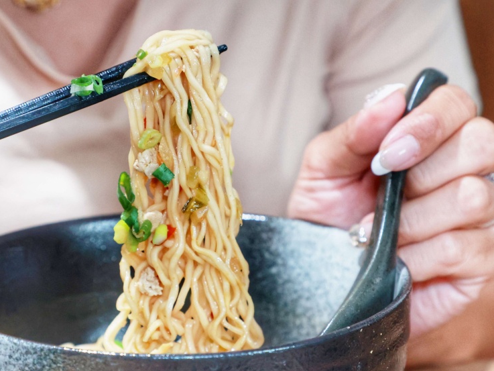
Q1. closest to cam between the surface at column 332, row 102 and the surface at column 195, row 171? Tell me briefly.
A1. The nearer one is the surface at column 195, row 171.

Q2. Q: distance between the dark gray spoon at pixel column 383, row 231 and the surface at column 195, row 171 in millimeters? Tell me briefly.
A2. roughly 80 mm

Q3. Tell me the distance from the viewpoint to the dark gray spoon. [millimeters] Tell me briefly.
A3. About 367 mm.

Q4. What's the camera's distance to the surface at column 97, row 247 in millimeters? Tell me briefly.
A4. Its depth is about 390 mm.

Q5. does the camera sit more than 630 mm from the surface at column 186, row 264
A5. nope

